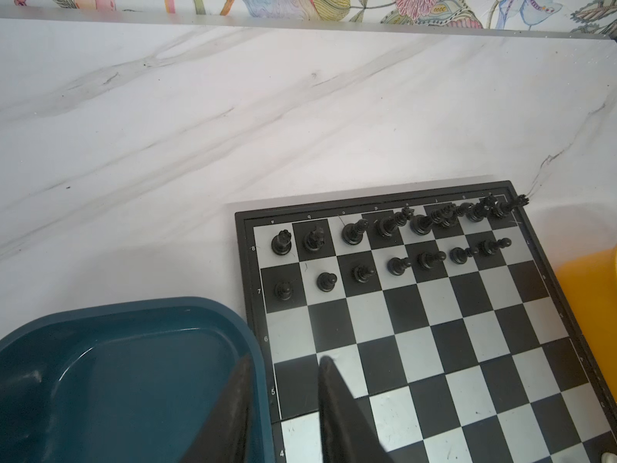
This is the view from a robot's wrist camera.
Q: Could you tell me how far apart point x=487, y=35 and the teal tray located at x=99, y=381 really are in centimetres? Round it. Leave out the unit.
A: 66
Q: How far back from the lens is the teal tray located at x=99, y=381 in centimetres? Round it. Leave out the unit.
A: 19
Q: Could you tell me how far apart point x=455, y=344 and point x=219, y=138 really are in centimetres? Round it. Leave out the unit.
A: 30
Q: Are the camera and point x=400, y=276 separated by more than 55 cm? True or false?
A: false
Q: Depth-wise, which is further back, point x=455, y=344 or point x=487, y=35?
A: point x=487, y=35
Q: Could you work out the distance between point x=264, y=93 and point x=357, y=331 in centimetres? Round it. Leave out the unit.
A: 27
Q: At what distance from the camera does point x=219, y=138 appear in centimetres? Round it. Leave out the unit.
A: 28
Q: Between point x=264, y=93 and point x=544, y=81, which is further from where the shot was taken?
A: point x=544, y=81
